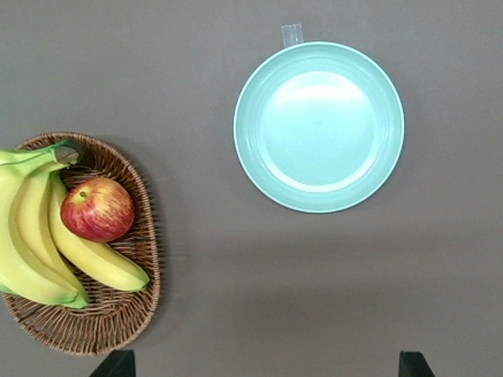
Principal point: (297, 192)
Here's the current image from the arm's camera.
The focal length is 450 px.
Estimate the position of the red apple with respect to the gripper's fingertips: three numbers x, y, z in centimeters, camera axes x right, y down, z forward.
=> (-21.1, -4.3, 33.1)
